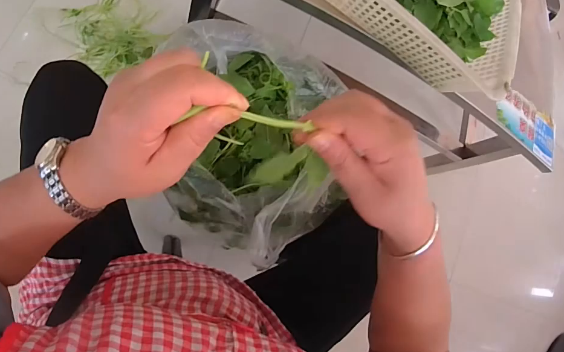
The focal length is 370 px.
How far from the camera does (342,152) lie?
0.25 metres

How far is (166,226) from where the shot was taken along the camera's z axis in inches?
34.28

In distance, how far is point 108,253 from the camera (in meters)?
0.44

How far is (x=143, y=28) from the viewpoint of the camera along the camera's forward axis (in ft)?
3.04

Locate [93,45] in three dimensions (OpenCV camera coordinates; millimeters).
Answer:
(-491, -341, 843)

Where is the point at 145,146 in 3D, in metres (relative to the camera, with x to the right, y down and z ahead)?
(-0.075, -0.016, 0.195)

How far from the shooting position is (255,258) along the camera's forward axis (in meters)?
0.52

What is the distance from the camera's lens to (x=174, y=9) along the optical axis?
1.00 meters

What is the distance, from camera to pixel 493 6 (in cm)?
46.7

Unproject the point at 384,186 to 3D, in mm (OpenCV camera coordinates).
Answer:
(71, 8, 252)

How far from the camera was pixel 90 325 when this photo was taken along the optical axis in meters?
0.23

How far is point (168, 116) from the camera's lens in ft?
0.61
